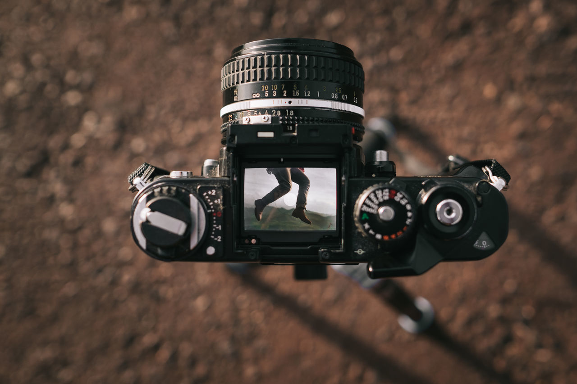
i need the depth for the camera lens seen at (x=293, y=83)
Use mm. 217mm.
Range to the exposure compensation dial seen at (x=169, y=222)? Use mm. 209mm.
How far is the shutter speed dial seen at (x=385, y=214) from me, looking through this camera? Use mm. 209mm.
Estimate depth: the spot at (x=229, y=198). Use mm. 216mm.
